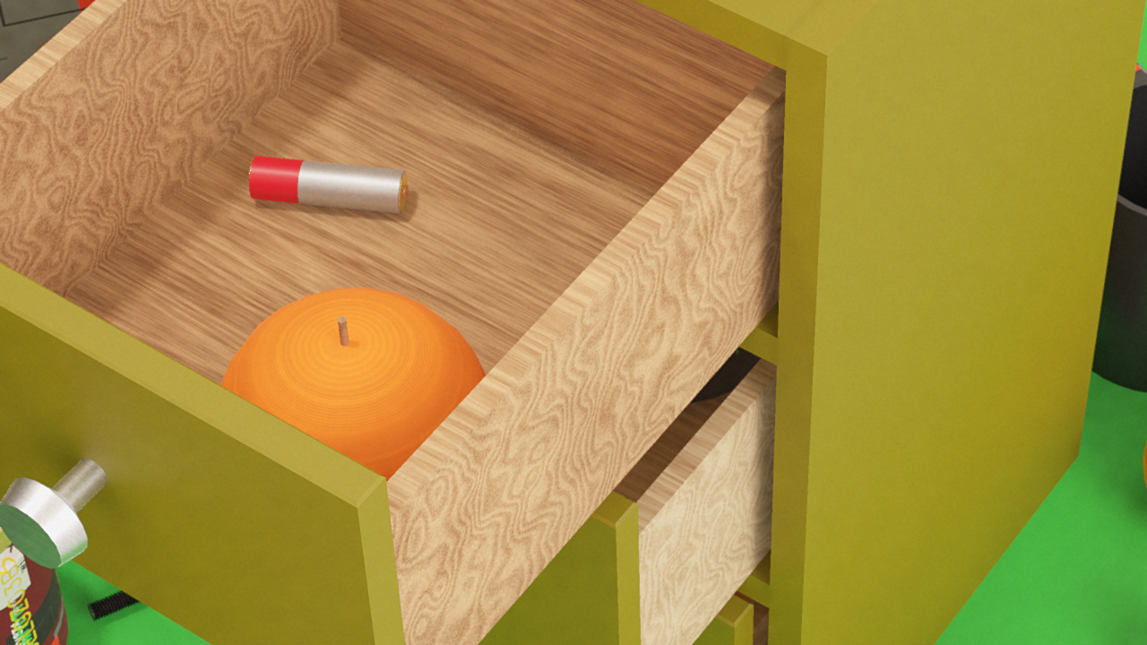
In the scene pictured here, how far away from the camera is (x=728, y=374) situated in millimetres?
1146

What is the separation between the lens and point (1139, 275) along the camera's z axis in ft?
4.252

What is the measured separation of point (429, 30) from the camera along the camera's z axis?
1.065 meters

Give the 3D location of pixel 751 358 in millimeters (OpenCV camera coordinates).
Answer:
(64, 13, 1151)

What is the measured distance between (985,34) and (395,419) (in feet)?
0.785

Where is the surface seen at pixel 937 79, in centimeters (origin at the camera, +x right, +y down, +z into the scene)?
(11.2, -7.5, 98.6)

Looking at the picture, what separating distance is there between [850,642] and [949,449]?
7.9 centimetres

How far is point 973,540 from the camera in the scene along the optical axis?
4.096 ft

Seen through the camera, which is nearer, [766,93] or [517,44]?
[766,93]

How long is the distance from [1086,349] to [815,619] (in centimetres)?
20.7

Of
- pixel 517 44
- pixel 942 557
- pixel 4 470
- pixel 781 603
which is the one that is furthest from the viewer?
pixel 942 557

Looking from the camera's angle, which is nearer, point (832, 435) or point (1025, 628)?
point (832, 435)

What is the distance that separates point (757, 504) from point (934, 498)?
0.380 feet

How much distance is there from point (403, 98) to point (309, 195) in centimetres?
6.0

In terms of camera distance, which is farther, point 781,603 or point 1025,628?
point 1025,628

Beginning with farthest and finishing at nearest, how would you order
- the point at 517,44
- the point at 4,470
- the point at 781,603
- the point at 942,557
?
1. the point at 942,557
2. the point at 781,603
3. the point at 517,44
4. the point at 4,470

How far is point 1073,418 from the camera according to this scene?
4.247ft

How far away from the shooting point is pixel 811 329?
0.993 meters

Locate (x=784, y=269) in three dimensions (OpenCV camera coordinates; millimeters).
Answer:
(65, -16, 981)

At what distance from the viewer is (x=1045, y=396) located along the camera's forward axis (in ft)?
4.082

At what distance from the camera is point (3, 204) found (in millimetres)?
972

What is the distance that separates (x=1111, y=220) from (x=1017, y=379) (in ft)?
0.236

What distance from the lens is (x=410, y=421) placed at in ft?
2.956
